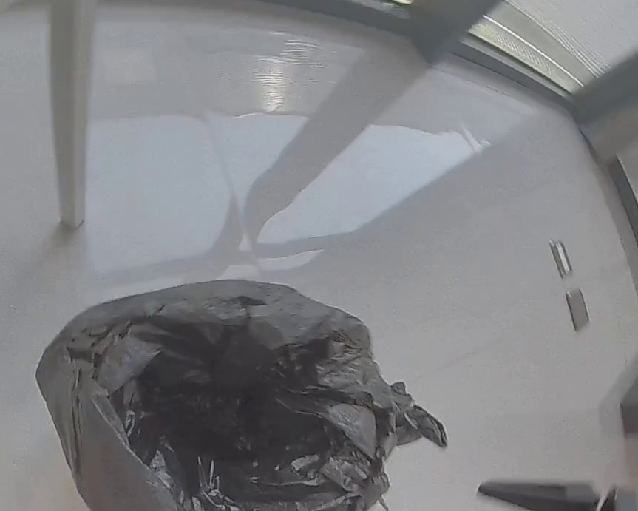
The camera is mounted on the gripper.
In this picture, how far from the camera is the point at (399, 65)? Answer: Looks like 106.0 cm.
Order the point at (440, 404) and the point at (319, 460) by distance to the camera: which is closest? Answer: The point at (319, 460) is in front.
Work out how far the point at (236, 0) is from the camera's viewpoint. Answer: The depth is 80.7 cm.
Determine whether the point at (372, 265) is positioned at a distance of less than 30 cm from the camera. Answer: No
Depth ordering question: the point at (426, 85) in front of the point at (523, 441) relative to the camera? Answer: No
